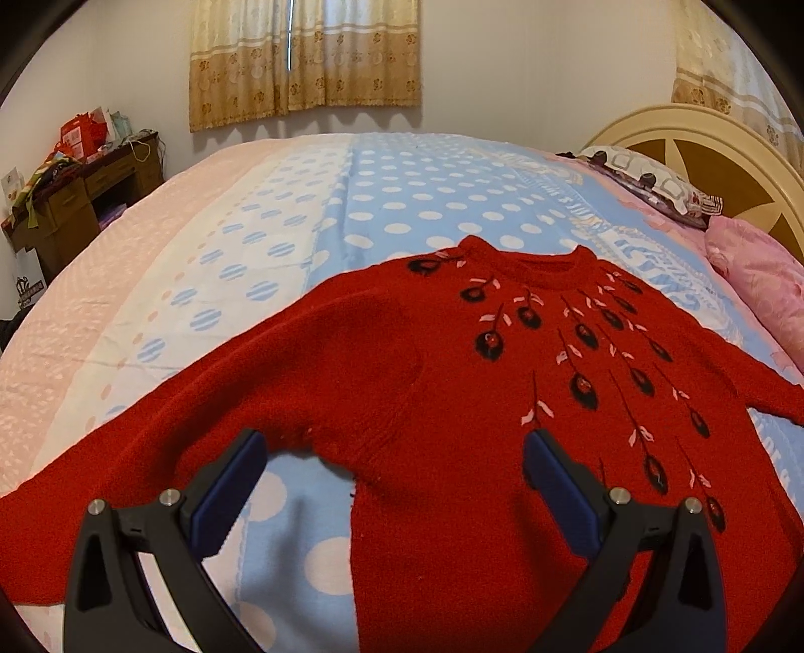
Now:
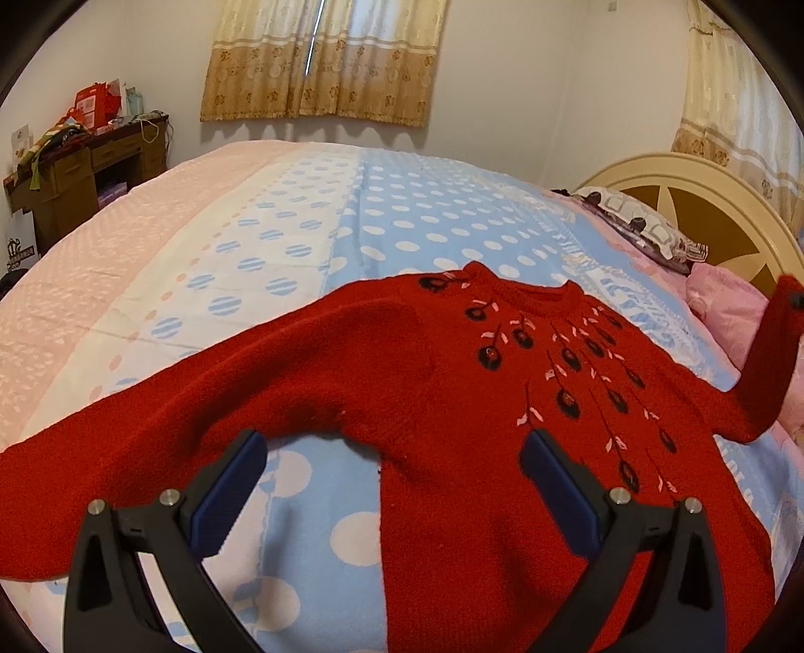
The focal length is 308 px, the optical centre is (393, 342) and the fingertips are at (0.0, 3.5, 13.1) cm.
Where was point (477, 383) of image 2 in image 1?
[474, 378]
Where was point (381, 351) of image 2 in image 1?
[361, 353]
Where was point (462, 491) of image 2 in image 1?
[450, 508]
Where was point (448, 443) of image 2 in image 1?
[435, 455]
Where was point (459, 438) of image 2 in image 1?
[448, 448]
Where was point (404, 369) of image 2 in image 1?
[387, 371]
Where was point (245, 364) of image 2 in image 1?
[219, 381]
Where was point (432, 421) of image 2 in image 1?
[418, 429]
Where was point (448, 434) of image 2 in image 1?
[435, 444]
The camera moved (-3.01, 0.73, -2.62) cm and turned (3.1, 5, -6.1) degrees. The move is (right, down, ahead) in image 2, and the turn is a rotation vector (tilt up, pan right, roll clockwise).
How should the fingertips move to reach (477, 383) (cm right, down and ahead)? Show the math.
Same point in image 1: (474, 378)
Lens distortion: small
Corrected for the turn = (474, 378) rotated by (-3.1, -5, 6.1) degrees = (441, 401)
Parallax in x = 441 - 477 = -36 px
Pixels from centre = 441 - 393 = 48 px
Depth = (focal length * move right - pixels from centre * move ahead) / parallax = (308 * (-3.01) - 48 * (-2.62)) / (-36) = (-927.08 - (-125.76)) / (-36) = -801.32 / (-36) = 22.3 cm
Right of the camera ≈ 6.3 cm
Down from the camera ≈ 3.1 cm
From the fingertips = (right, down, depth) - fingertips = (6.3, 3.1, 22.3) - (0.0, 3.5, 13.1) = (6.3, -0.4, 9.2) cm
Is that point where the fingertips would close? no
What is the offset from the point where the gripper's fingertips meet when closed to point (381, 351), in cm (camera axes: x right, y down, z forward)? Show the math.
Same point in image 1: (361, 353)
Lens distortion: small
Corrected for the turn = (361, 353) rotated by (-3.1, -5, 6.1) degrees = (332, 365)
Parallax in x = 332 - 381 = -49 px
Pixels from centre = 332 - 393 = -61 px
Depth = (focal length * move right - pixels from centre * move ahead) / parallax = (308 * (-3.01) - (-61) * (-2.62)) / (-49) = (-927.08 - 159.82) / (-49) = -1086.9 / (-49) = 22.2 cm
Right of the camera = (x - centre x) * depth / focal length = (381 - 393) * 22.2 / 308 = -0.9 cm
Down from the camera = (y - centre y) * depth / focal length = (351 - 342) * 22.2 / 308 = 0.6 cm
From the fingertips = (right, down, depth) - fingertips = (-0.9, 0.6, 22.2) - (0.0, 3.5, 13.1) = (-0.9, -2.9, 9.1) cm
Is that point where the fingertips would close? no
